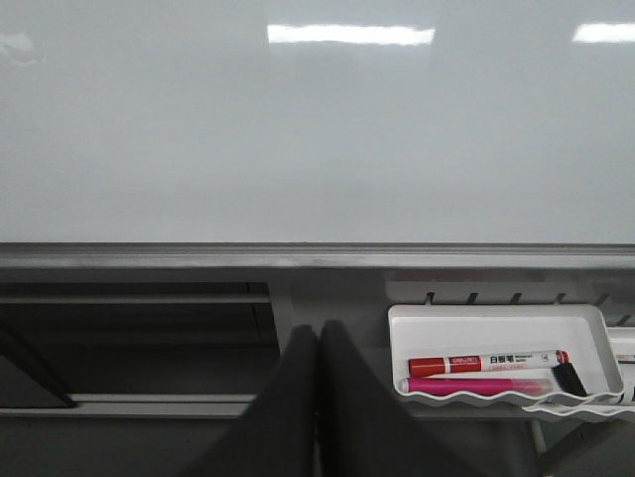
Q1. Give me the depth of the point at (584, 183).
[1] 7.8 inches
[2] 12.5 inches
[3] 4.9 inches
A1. 2

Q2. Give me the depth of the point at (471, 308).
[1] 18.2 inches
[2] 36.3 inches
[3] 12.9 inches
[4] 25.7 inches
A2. 1

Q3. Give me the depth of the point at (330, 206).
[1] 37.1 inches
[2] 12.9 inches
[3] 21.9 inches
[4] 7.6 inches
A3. 2

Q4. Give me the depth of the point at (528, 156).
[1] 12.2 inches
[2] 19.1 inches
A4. 1

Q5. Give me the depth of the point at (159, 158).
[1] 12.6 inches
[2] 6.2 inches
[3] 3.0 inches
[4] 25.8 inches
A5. 1

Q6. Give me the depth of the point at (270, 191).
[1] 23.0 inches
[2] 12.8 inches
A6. 2

